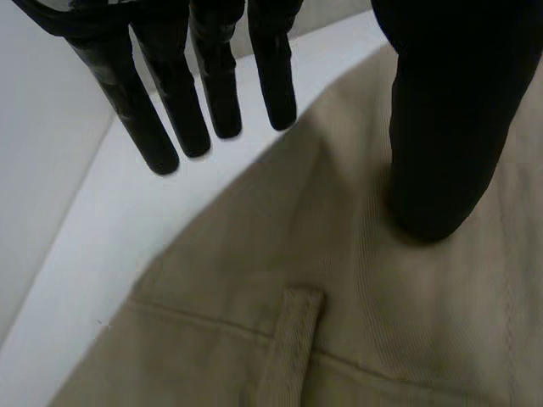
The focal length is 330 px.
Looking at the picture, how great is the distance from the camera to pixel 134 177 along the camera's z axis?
36.4 cm

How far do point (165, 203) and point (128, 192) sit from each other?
60 millimetres

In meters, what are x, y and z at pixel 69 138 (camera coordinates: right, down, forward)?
(-0.246, -0.083, 0.402)

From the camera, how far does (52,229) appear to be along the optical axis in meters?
0.325

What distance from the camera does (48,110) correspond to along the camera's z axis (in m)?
0.384

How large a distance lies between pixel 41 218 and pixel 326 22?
0.536m

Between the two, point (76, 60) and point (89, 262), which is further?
point (76, 60)

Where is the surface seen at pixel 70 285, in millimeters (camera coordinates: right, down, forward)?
(-165, 65, 270)

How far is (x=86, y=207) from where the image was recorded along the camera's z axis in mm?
346

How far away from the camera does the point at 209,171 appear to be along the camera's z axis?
33.1 centimetres

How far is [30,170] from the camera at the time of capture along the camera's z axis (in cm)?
32.8

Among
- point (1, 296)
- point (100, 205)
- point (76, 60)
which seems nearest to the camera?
point (1, 296)

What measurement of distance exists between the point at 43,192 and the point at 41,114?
4.00 inches

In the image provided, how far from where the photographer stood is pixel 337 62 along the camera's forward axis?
1.542ft

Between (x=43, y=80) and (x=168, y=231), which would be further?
(x=43, y=80)

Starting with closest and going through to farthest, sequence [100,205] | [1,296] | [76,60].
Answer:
1. [1,296]
2. [100,205]
3. [76,60]

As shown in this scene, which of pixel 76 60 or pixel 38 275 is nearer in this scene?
pixel 38 275

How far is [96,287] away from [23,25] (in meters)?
0.350

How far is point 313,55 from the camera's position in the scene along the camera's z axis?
0.509m

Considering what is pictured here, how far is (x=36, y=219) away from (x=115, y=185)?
0.263 feet

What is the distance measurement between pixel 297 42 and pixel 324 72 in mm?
149

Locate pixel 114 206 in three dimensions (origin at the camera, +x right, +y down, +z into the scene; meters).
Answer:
(-0.158, 0.000, 0.332)

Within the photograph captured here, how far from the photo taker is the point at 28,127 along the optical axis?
13.55 inches
